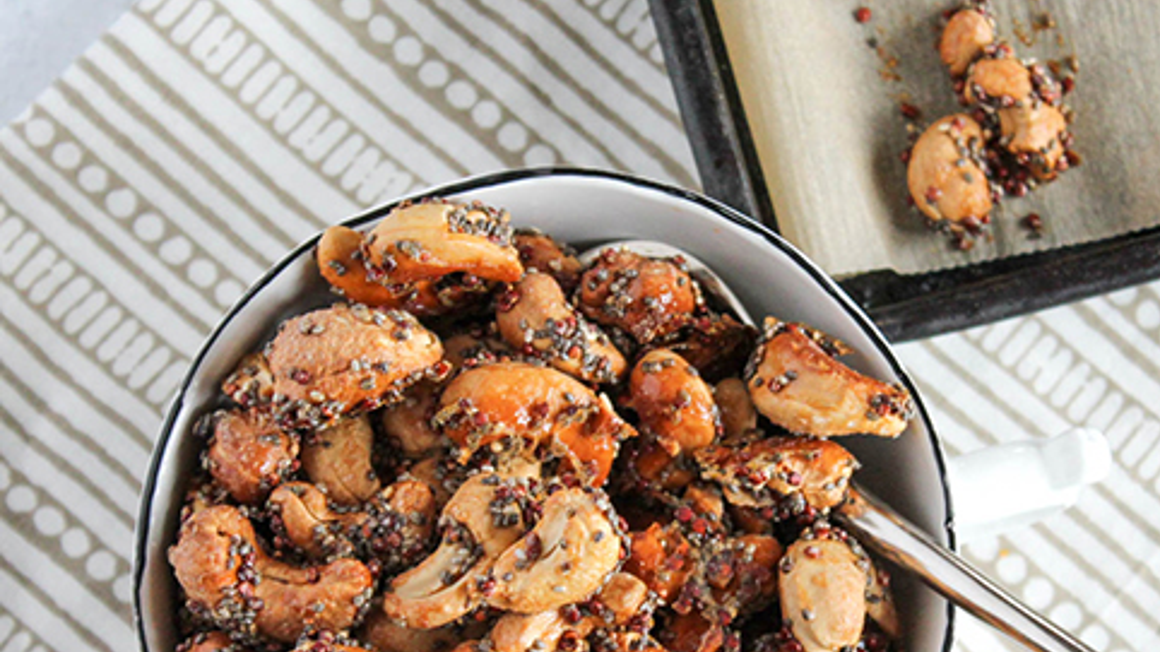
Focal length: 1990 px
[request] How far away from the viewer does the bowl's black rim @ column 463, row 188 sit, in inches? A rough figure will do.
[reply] The estimated depth of the bowl's black rim @ column 463, row 188 from the camera is 11 in.
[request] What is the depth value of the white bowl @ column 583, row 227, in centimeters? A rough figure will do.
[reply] The camera sees the white bowl @ column 583, row 227 at a depth of 29 cm.
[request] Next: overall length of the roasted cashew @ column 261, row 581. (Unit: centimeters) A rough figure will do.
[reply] The estimate for the length of the roasted cashew @ column 261, row 581 is 3 cm.
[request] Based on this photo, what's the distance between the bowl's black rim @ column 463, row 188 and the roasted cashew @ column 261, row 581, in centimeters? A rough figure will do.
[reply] A straight line from the bowl's black rim @ column 463, row 188 to the roasted cashew @ column 261, row 581 would be 6 cm long.
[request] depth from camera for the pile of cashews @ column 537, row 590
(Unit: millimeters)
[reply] The depth of the pile of cashews @ column 537, row 590 is 255 mm.
